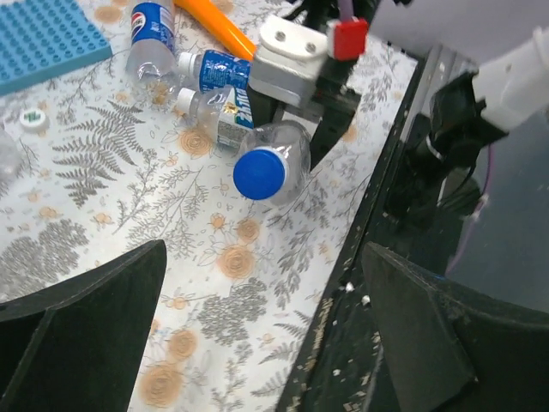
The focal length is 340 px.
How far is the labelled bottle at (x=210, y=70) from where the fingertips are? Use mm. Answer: 353 millimetres
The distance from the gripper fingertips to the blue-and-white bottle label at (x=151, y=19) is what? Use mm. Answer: 428 millimetres
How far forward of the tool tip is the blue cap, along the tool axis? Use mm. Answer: 62 millimetres
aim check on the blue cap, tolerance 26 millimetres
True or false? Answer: True
